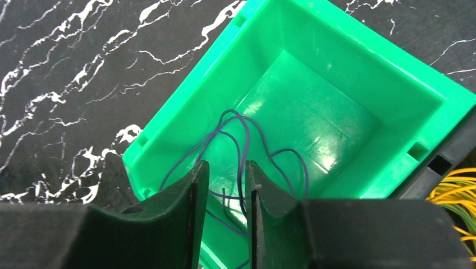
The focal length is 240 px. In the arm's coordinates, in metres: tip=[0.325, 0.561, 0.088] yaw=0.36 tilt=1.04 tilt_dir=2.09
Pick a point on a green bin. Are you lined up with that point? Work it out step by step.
Green bin: pixel (347, 103)
Spot straight below the gripper: (244, 167)
Offset right in the image ≈ 0.081 m
Offset up in the image ≈ 0.048 m
Image right, in the arm's axes = (cos(yaw), sin(yaw)) = (cos(0.36), sin(0.36)) = (0.936, 0.352)
Image up, in the arm's axes = (-sin(yaw), cos(yaw)) = (-0.352, 0.936)
Move = offset right × image right + offset up × image up = 0.081 × (0.936, 0.352) + 0.048 × (-0.352, 0.936) = (0.059, 0.073) m
New position = tip + move = (0.325, 0.561) + (0.059, 0.073) = (0.384, 0.634) m
Distance to move = √(0.059² + 0.073²) = 0.094 m
Lined up (within 0.02 m)? 0.094 ≥ 0.02, so no
